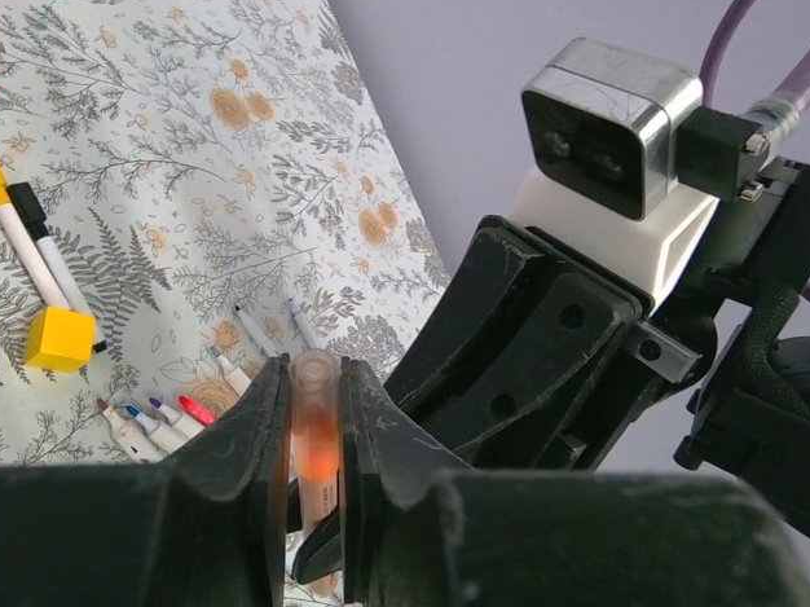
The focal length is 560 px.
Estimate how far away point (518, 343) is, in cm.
16.8
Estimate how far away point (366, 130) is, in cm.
63.6
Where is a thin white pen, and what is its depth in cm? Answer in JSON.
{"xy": [252, 328], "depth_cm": 40.2}
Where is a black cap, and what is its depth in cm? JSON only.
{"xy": [23, 199], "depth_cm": 30.7}
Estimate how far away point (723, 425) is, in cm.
20.4
